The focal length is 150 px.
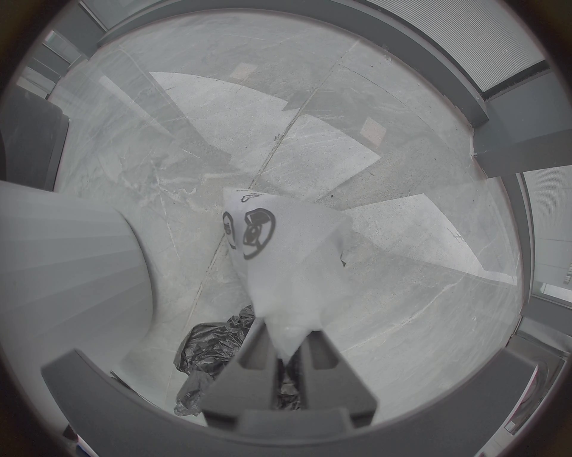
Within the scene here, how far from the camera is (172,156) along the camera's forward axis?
13.9 cm

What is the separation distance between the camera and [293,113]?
5.62 inches

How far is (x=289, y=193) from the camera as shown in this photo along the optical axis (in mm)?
146

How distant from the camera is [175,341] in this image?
146 mm

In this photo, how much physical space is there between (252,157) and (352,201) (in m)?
0.110

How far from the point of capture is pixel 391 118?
0.142 meters

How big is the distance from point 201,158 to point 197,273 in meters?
0.122

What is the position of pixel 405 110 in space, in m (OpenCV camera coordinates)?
(0.160, -0.159, 0.140)

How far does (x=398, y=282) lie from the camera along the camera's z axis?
5.95 inches

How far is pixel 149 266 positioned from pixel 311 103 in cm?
26.4

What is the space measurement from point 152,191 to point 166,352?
0.703 feet

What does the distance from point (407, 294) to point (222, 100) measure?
32.1cm

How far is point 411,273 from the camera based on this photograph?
0.495 ft

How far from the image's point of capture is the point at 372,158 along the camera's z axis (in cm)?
14.6

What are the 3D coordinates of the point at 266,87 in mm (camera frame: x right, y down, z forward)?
(-21, -163, 138)

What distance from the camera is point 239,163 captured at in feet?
0.474

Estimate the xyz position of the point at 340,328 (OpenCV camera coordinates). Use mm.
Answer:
(63, 112, 152)

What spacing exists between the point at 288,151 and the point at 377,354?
0.274m
